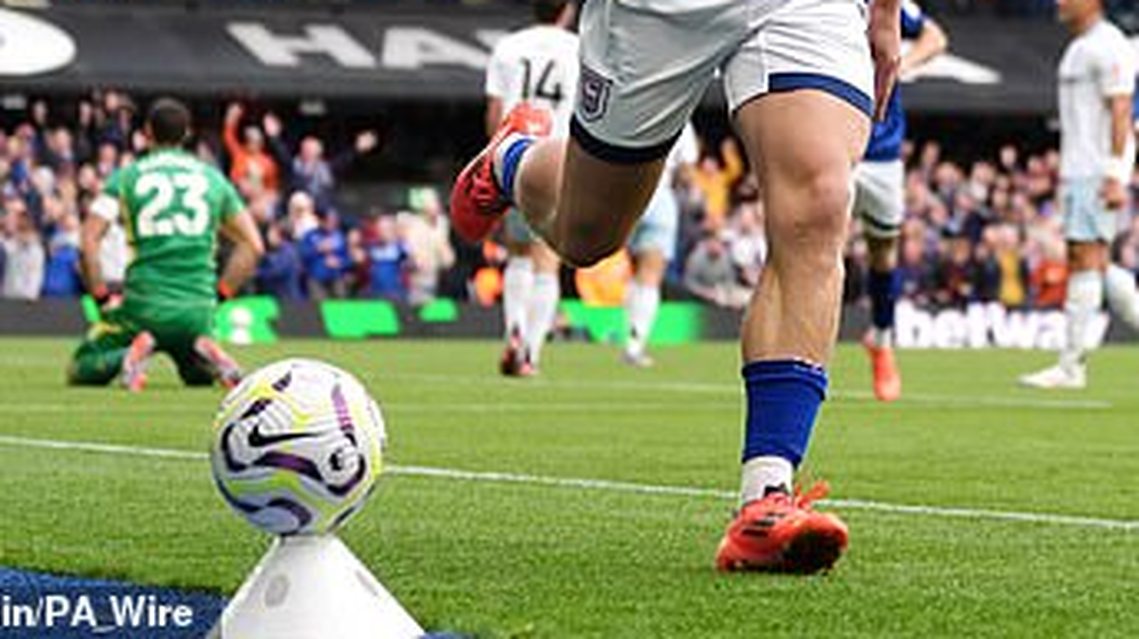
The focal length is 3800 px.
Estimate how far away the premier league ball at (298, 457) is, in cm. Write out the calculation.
Edges: (297, 357), (297, 536)
Actual span ≈ 29.4 cm
Span in the image = 536 − 357 = 179 px
Depth = focal length × actual span / span in the image = 3800 × 29.4 / 179 = 624.1 cm
